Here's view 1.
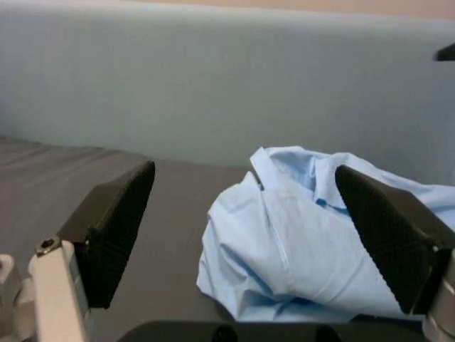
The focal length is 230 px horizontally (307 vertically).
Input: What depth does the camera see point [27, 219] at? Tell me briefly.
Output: Depth: 45.6cm.
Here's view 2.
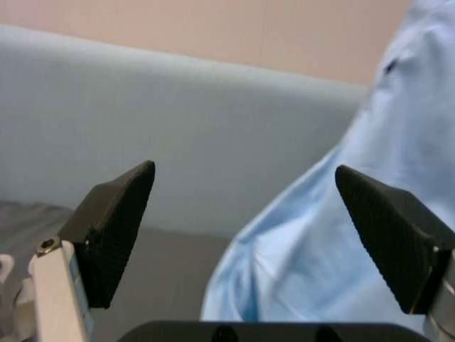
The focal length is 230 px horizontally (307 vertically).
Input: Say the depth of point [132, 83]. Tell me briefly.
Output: 61.9cm.
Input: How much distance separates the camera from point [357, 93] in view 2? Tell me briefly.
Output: Somewhere near 62.3cm.
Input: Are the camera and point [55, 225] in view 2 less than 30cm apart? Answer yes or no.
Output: no
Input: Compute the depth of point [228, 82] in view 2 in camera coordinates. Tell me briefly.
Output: Depth: 62.2cm.
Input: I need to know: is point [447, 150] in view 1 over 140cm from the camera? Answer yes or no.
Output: no
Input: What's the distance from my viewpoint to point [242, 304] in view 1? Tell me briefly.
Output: Depth: 28.6cm.
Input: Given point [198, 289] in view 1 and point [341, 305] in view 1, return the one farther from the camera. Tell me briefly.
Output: Point [198, 289] in view 1 is further.
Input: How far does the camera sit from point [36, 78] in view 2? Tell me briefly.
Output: Point [36, 78] in view 2 sits about 61.4cm away.
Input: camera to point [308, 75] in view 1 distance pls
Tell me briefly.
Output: Looks like 69.7cm.
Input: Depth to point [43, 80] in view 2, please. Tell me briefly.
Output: About 61.4cm.
